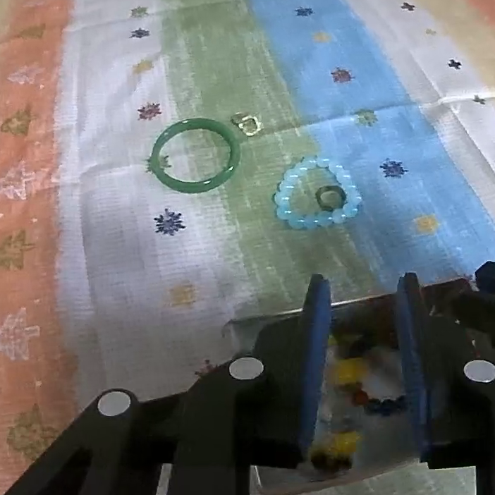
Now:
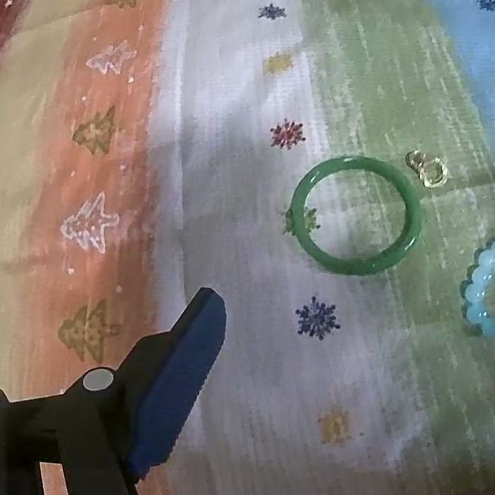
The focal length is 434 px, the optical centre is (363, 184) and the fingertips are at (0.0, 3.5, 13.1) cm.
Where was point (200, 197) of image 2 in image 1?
[90, 156]
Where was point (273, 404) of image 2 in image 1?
[139, 282]
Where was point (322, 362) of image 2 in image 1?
[173, 251]
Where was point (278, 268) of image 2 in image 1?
[142, 194]
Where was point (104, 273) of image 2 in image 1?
[24, 212]
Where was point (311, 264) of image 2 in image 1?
[164, 189]
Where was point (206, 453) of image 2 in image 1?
[91, 321]
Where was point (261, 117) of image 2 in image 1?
[131, 102]
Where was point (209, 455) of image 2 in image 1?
[94, 322]
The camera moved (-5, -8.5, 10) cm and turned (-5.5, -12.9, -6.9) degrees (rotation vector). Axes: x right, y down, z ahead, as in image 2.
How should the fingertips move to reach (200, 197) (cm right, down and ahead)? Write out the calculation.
Match in image 1: (90, 156)
Lens distortion: too large to triangulate
Estimated depth ≈ 24.5 cm
Right of the camera ≈ -9.7 cm
Down from the camera ≈ 0.8 cm
Offset = (right, down, depth) - fingertips = (-9.7, 0.8, 24.5) - (0.0, 3.5, 13.1) = (-9.7, -2.7, 11.4) cm
Between the fingers? no
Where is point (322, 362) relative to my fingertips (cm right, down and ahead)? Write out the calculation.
Match in image 1: (173, 251)
Lens distortion: noticeable, but triangulation still works here
Corrected for the turn = (173, 251) rotated by (5.5, 12.9, 6.9) degrees = (278, 190)
Parallax in y = 190 - 362 = -172 px
Pixels from centre = 190 - 184 = 6 px
Depth = (focal length · move down - pixels from centre · move ahead) / parallax = (434 · (-8.5) - 6 · 10) / (-172) = (-3689 - 60) / (-172) = -3749 / (-172) = 21.8 cm
Right of the camera ≈ -2.2 cm
Down from the camera ≈ 9.5 cm
Offset = (right, down, depth) - fingertips = (-2.2, 9.5, 21.8) - (0.0, 3.5, 13.1) = (-2.2, 6.0, 8.7) cm
Between the fingers? no
